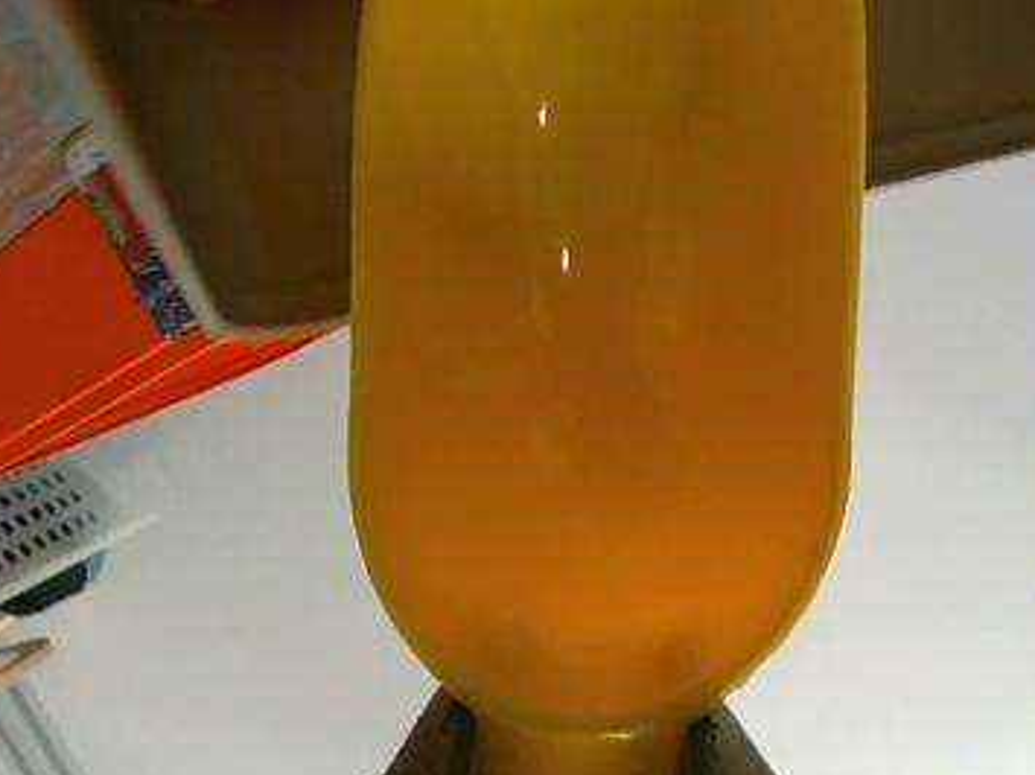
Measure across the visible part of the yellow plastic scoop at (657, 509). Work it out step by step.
True span: about 4.7 cm
Opposite edges: (356, 506), (840, 512)
Span in the image = sqrt((840 - 356)^2 + (512 - 506)^2) = 484 px
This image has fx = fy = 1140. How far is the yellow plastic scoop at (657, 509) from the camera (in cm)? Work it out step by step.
Distance from the camera = focal length * true span / span in the image = 1140 * 4.7 / 484 = 11.1 cm
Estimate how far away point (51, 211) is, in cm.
34.7
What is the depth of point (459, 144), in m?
0.103
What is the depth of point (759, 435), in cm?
10.9
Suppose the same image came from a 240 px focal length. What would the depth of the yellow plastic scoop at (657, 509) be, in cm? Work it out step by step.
Distance from the camera = focal length * true span / span in the image = 240 * 4.7 / 484 = 2.3 cm
